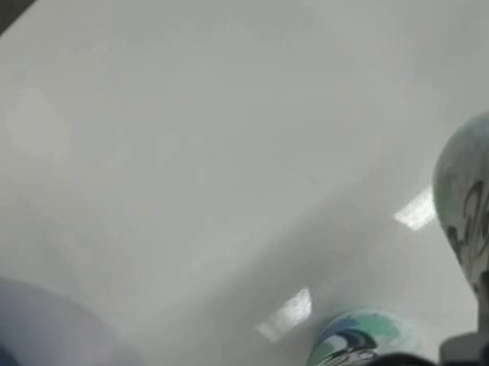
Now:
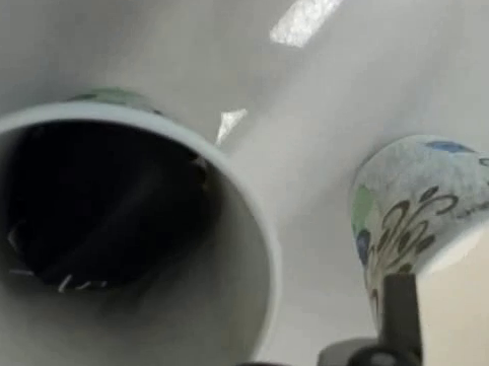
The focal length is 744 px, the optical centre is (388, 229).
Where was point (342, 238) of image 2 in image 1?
out of view
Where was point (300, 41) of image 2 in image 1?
out of view
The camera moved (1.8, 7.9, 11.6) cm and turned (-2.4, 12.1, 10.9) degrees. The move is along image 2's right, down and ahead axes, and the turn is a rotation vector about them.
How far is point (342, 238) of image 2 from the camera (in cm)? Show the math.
Match in image 1: out of view, so can't triangulate
Depth ≈ 31.0 cm
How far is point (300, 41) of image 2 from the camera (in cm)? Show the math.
Match in image 1: out of view, so can't triangulate
Depth ≈ 27.6 cm
